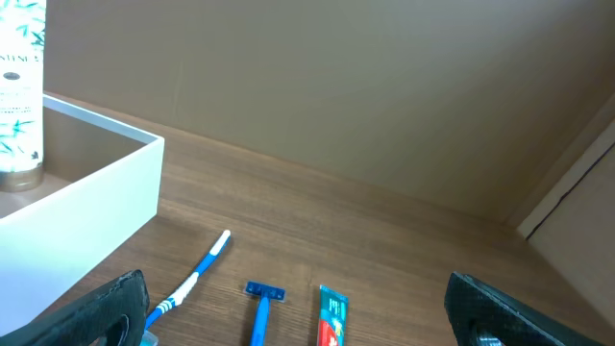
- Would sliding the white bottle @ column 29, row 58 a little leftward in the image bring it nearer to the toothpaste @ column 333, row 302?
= no
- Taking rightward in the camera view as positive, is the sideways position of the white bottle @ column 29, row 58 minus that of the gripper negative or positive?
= negative
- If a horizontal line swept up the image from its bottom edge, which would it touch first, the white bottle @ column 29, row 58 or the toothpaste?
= the toothpaste
